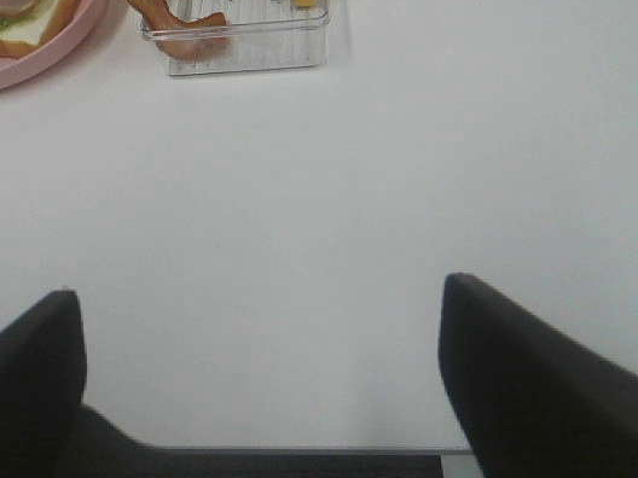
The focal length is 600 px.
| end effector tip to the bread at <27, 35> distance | 41.3 cm |
